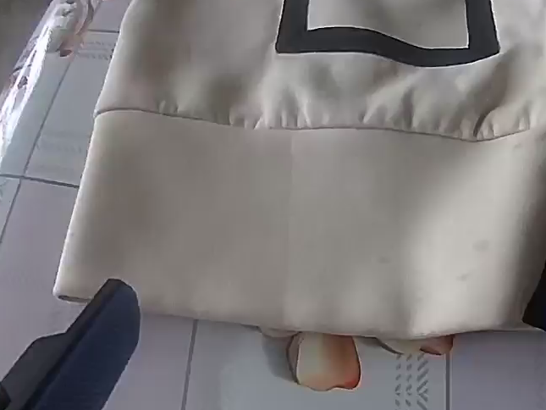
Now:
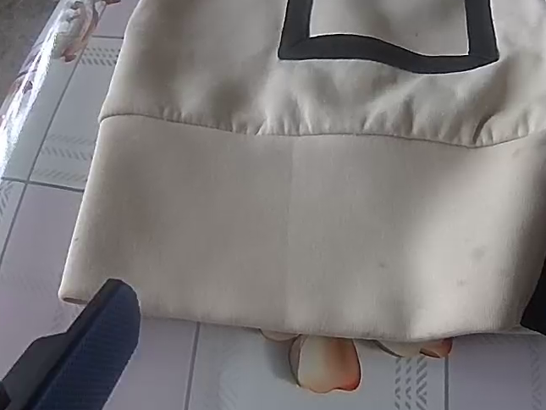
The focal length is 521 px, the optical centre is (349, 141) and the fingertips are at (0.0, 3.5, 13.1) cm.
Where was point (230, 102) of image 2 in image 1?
[228, 95]
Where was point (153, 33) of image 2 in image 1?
[149, 26]
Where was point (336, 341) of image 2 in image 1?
[336, 339]
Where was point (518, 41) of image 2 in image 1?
[519, 34]
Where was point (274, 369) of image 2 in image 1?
[273, 367]
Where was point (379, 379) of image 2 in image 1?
[379, 377]
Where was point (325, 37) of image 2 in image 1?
[323, 30]
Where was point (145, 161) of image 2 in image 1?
[141, 155]
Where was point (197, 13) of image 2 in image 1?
[194, 6]
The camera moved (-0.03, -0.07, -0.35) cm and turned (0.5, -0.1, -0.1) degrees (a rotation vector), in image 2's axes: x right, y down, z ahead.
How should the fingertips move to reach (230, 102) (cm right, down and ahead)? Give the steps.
Match in image 1: (228, 95)
Lens distortion: small
Corrected for the turn = (228, 95) rotated by (-0.5, 0.1, 0.1) degrees = (229, 99)
Shift in y = 99 − 102 = -3 px, too small to triangulate
Depth ≈ 24.7 cm
Right of the camera = (x − centre x) × depth ÷ focal length = (230 − 349) × 24.7 ÷ 521 = -5.6 cm
Down from the camera = (y − centre y) × depth ÷ focal length = (102 − 141) × 24.7 ÷ 521 = -1.8 cm
From the fingertips = (right, down, depth) − fingertips = (-5.6, -1.8, 24.7) − (0.0, 3.5, 13.1) = (-5.6, -5.3, 11.6) cm
Would the fingertips close on that exact spot? no
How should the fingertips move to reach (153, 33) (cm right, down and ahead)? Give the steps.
Match in image 1: (149, 26)
Lens distortion: too large to triangulate
Depth ≈ 25.7 cm
Right of the camera ≈ -10.3 cm
Down from the camera ≈ -5.7 cm
From the fingertips = (right, down, depth) − fingertips = (-10.3, -5.7, 25.7) − (0.0, 3.5, 13.1) = (-10.3, -9.2, 12.6) cm
Would the fingertips close on that exact spot? no
